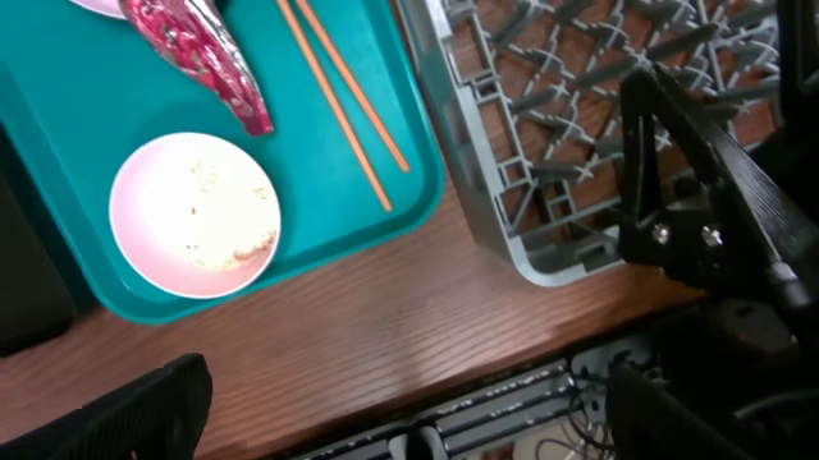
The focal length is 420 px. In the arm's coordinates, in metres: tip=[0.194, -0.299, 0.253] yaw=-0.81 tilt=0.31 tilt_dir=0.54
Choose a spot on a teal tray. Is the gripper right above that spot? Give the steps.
Teal tray: at (95, 96)
Spot straight below the gripper: (387, 224)
Error right in the picture ≈ -0.229 m
Error up in the picture ≈ 0.100 m
Picture right, in the arm's axes = (cos(yaw), sin(yaw)) = (cos(-0.81), sin(-0.81)) = (0.689, -0.724)
Picture up, in the arm's axes = (-sin(yaw), cos(yaw)) = (0.724, 0.689)
Move = error right × picture right + error up × picture up = -0.229 × (0.689, -0.724) + 0.100 × (0.724, 0.689) = (-0.085, 0.235) m
Goal = tip + move = (0.194, -0.299) + (-0.085, 0.235) = (0.109, -0.064) m
Length of the move = √((-0.085)² + 0.235²) = 0.250 m
Lined up (within 0.02 m)? 0.250 ≥ 0.02, so no
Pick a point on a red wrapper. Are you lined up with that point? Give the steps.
Red wrapper: at (181, 24)
Spot straight below the gripper: (387, 224)
Error right in the picture ≈ -0.142 m
Error up in the picture ≈ 0.142 m
Picture right, in the arm's axes = (cos(yaw), sin(yaw)) = (cos(-0.81), sin(-0.81)) = (0.689, -0.724)
Picture up, in the arm's axes = (-sin(yaw), cos(yaw)) = (0.724, 0.689)
Move = error right × picture right + error up × picture up = -0.142 × (0.689, -0.724) + 0.142 × (0.724, 0.689) = (0.005, 0.201) m
Goal = tip + move = (0.194, -0.299) + (0.005, 0.201) = (0.199, -0.098) m
Length of the move = √(0.005² + 0.201²) = 0.201 m
Lined up (within 0.02 m)? 0.201 ≥ 0.02, so no
